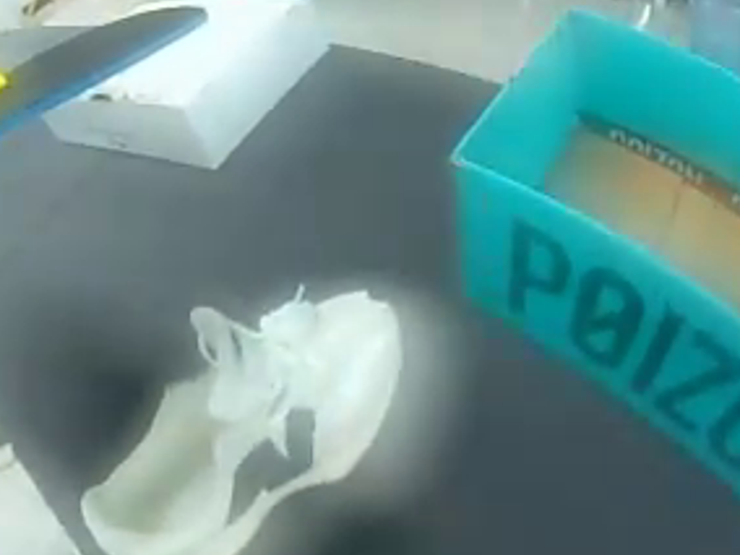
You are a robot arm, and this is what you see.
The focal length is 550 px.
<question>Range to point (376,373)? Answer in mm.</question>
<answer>414 mm</answer>
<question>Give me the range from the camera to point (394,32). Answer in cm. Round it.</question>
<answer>233 cm</answer>
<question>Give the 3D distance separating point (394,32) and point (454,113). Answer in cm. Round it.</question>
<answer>190 cm</answer>
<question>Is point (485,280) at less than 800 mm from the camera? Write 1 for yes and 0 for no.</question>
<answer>1</answer>
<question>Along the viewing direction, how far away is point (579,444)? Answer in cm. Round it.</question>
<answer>40 cm</answer>
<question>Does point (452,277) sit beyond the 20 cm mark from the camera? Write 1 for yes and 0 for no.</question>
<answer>1</answer>
